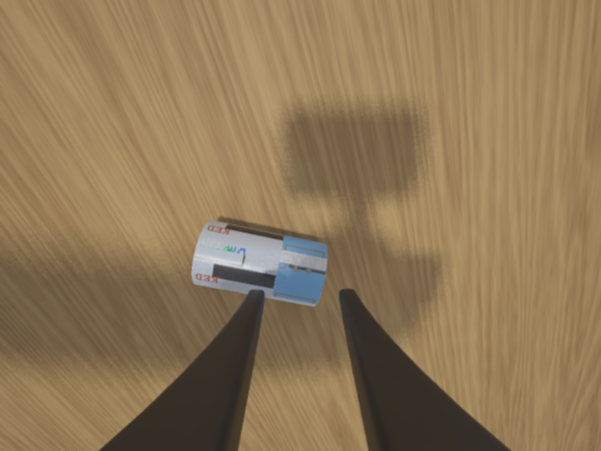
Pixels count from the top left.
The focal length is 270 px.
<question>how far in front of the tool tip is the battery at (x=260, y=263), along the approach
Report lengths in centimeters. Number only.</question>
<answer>2.1</answer>
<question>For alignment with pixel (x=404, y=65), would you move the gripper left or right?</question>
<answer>right</answer>
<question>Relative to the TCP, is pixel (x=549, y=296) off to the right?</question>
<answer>Yes</answer>
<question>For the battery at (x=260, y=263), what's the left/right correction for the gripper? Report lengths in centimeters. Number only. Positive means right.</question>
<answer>-1.9</answer>
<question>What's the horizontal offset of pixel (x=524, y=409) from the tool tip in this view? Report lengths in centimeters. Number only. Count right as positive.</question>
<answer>+17.4</answer>
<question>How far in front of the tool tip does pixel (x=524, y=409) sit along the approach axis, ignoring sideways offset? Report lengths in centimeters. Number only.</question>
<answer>5.5</answer>
